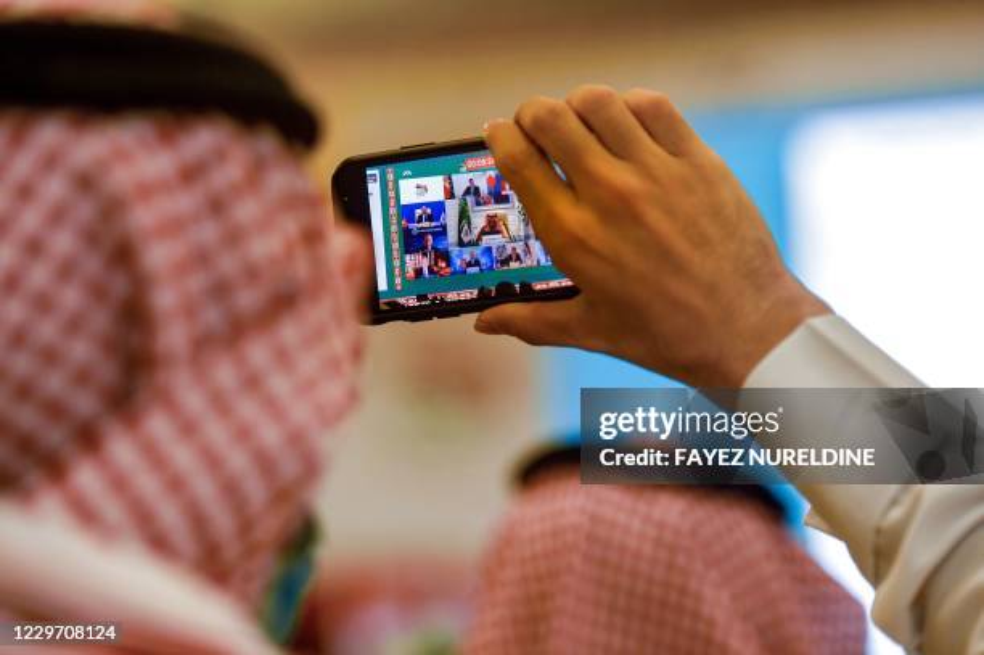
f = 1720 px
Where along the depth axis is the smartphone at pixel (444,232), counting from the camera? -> The camera is 0.761 metres from the smartphone at pixel (444,232).
